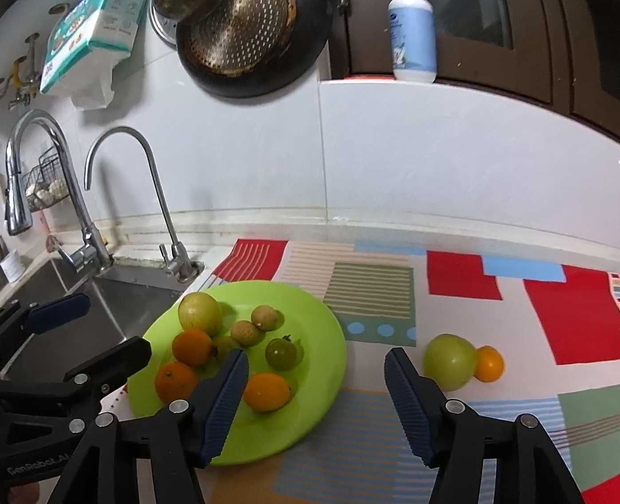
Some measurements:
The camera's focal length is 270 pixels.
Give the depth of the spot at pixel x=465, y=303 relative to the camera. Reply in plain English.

The camera is 29.0 cm from the spot at pixel x=465, y=303.

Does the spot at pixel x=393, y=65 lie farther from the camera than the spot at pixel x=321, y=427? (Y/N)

Y

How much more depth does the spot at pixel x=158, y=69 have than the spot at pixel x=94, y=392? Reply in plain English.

25.7 cm farther.

